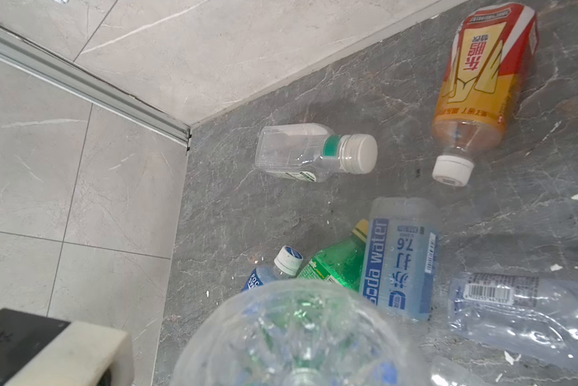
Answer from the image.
<question>For my lab report, what is the width of the orange-labelled bottle located at 498,37? A rough figure will do.</question>
<answer>6 cm</answer>
<question>Please tell me the depth of the green bottle located at 336,264 as seen from the camera. A rough figure will do.</question>
<answer>32 cm</answer>
<question>I'd like the distance from the camera to the orange-labelled bottle located at 498,37. A rough figure will do.</question>
<answer>24 cm</answer>
